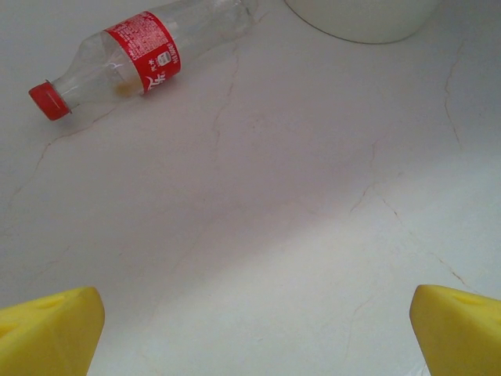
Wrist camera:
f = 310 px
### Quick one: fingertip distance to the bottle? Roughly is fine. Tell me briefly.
That's about 25 cm.

